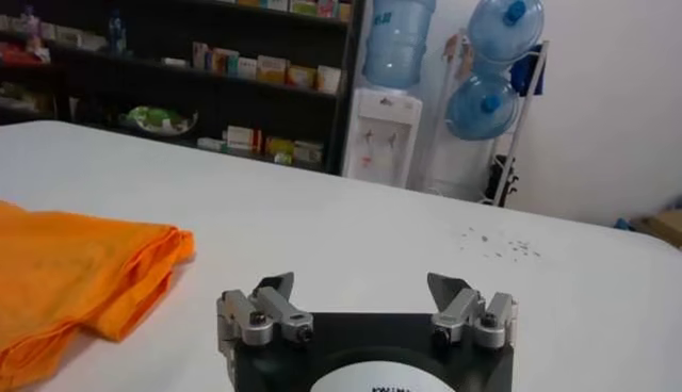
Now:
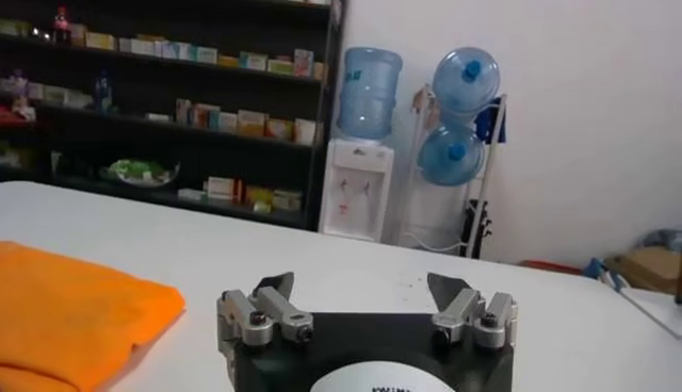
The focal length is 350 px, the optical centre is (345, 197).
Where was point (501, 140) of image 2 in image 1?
[537, 91]
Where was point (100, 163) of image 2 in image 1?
[118, 110]
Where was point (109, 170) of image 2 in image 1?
[127, 117]
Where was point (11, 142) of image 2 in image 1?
[26, 86]
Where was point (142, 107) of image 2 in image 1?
[157, 50]
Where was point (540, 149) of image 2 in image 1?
[576, 104]
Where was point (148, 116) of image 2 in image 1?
[164, 61]
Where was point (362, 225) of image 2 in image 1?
[386, 178]
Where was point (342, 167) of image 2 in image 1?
[367, 118]
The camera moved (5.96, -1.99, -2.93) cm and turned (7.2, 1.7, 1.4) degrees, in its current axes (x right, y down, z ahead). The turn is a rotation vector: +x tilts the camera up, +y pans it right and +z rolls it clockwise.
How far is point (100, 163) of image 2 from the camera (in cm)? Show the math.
Same point in image 1: (118, 110)
Lens distortion: small
Without the rotation = (118, 110) rotated by (-7.2, -1.7, -1.4) degrees = (107, 160)
Parallax in x = 107 - 100 = 7 px, too small to triangulate
Depth ≈ 200.8 cm
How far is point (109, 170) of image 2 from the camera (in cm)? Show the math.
Same point in image 1: (127, 117)
Lens distortion: small
Without the rotation = (127, 117) rotated by (-7.2, -1.7, -1.4) degrees = (115, 167)
Parallax in x = 115 - 109 = 6 px, too small to triangulate
Depth ≈ 182.8 cm
